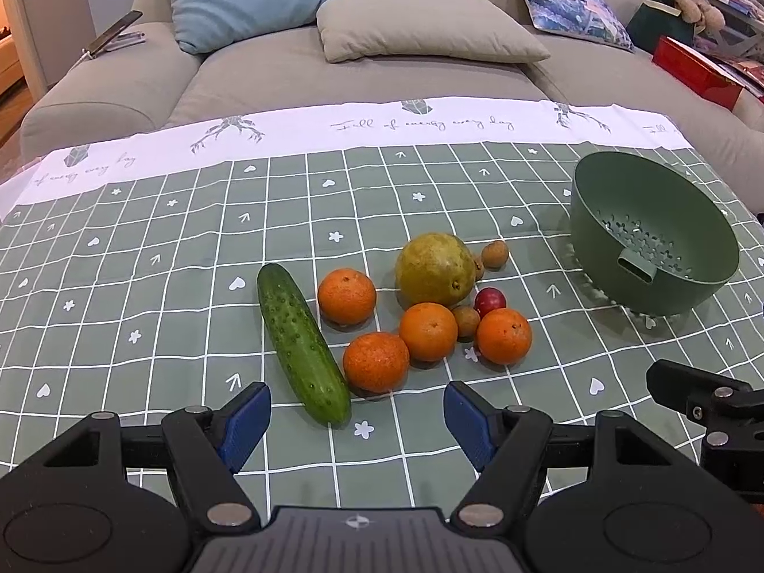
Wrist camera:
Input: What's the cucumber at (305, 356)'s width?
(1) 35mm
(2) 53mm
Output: (1) 35mm
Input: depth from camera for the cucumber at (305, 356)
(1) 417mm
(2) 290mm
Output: (2) 290mm
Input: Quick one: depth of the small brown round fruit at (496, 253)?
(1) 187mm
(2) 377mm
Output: (2) 377mm
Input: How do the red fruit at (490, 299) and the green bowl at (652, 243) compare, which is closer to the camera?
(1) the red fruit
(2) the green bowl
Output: (1) the red fruit
